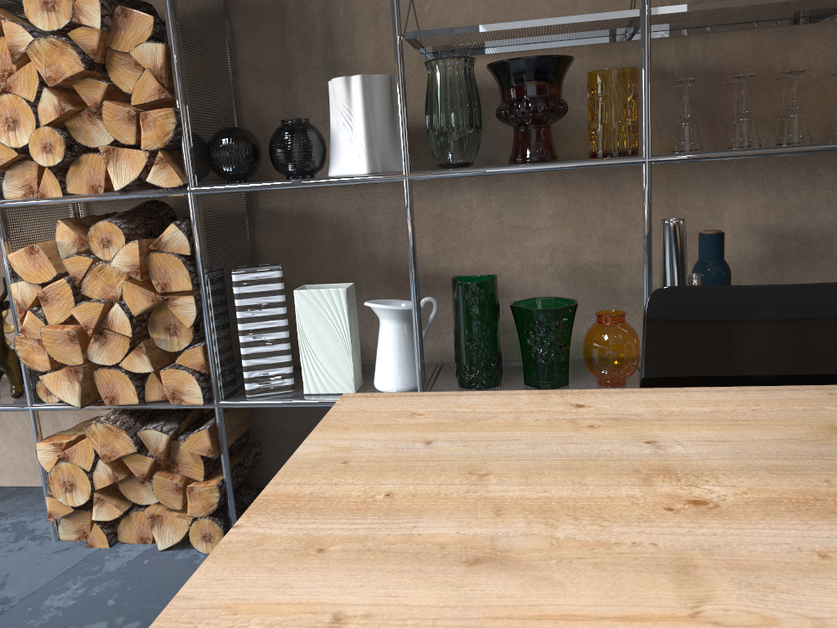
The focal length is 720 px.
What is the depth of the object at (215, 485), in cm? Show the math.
Endpoints: (186, 509), (261, 455)
True size ≈ 27.3 cm
Apparent size = √((261 − 186)² + (509 − 455)²) = 92 px
Depth = focal length × true size / apparent size = 720 × 27.3 / 92 = 213.7 cm
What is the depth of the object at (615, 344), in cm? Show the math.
Endpoints: (611, 309), (611, 387)
True size ≈ 20.2 cm
Apparent size = 387 − 309 = 78 px
Depth = focal length × true size / apparent size = 720 × 20.2 / 78 = 186.5 cm
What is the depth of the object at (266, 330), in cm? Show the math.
Endpoints: (256, 266), (271, 395)
True size ≈ 36.2 cm
Apparent size = √((271 − 256)² + (395 − 266)²) = 130 px
Depth = focal length × true size / apparent size = 720 × 36.2 / 130 = 200.5 cm
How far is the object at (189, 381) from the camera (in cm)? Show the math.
Endpoints: (161, 383), (211, 383)
True size ≈ 14.4 cm
Apparent size = 211 − 161 = 50 px
Depth = focal length × true size / apparent size = 720 × 14.4 / 50 = 207.4 cm
